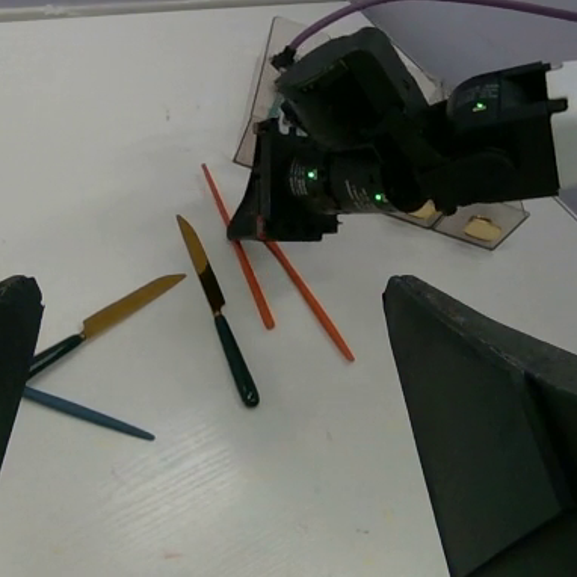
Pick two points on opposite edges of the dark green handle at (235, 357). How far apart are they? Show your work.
True size ≈ 8.1 cm
Edges: (220, 315), (253, 407)
Size in the image = √((253 - 220)² + (407 - 315)²) = 98 px
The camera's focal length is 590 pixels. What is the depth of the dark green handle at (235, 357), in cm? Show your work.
Depth = focal length × true size / size in the image = 590 × 8.1 / 98 = 48.8 cm
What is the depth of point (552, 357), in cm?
9.0
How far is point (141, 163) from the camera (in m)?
0.59
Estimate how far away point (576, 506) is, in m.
0.07
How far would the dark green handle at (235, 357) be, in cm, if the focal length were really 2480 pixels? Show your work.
Depth = focal length × true size / size in the image = 2480 × 8.1 / 98 = 205.0 cm
